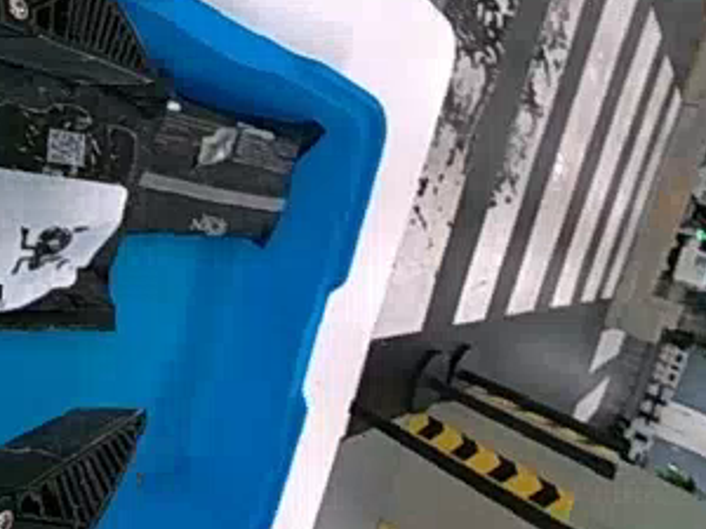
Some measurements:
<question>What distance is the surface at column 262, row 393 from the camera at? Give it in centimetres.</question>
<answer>~34 centimetres.</answer>
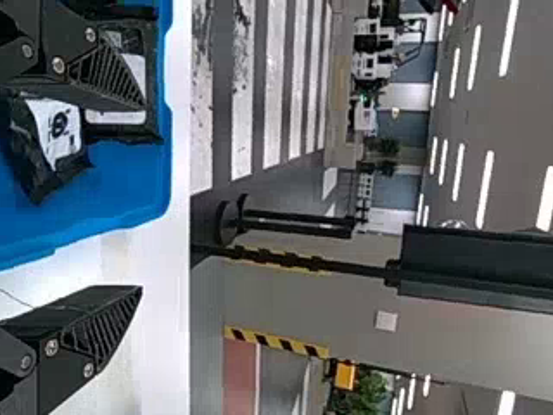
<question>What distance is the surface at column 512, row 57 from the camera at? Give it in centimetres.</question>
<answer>~535 centimetres.</answer>
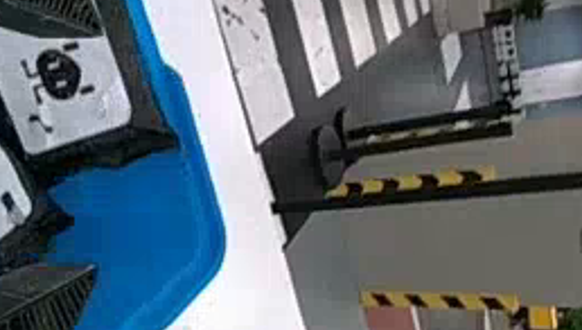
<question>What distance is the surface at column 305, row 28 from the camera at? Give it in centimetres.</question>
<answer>~256 centimetres.</answer>
